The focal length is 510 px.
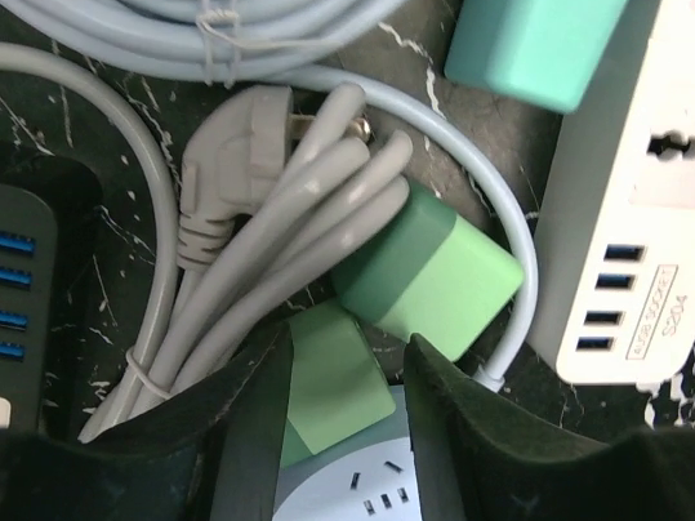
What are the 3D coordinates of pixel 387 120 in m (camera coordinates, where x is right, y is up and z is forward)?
(0.012, 0.042, 0.152)

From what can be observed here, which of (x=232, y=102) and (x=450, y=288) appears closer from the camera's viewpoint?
(x=232, y=102)

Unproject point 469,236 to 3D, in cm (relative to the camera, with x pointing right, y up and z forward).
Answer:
(3.5, 0.7, 14.3)

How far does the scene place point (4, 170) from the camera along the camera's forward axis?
123mm

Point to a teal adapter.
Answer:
(535, 18)

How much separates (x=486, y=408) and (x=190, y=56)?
94mm

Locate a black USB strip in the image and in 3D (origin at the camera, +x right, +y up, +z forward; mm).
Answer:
(0, 283), at (-87, -6, 126)

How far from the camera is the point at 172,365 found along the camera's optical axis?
135mm

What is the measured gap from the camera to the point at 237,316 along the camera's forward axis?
12.7 centimetres

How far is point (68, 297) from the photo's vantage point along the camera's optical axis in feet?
0.47

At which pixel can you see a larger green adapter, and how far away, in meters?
(436, 270), 0.144 meters

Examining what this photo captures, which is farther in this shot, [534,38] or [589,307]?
[589,307]

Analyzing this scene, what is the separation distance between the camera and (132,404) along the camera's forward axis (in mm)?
141

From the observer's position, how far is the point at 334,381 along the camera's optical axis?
0.15m

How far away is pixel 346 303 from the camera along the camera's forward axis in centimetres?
14.7

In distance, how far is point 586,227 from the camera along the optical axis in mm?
146

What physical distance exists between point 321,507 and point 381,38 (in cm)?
15.0

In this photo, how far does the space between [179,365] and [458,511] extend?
0.09 metres

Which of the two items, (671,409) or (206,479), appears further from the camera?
(671,409)

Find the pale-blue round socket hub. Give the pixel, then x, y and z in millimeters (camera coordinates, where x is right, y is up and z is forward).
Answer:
(368, 502), at (7, -84, 172)

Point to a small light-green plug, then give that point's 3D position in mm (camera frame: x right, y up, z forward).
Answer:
(333, 379), at (-4, -36, 153)

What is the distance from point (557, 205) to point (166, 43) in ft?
0.39
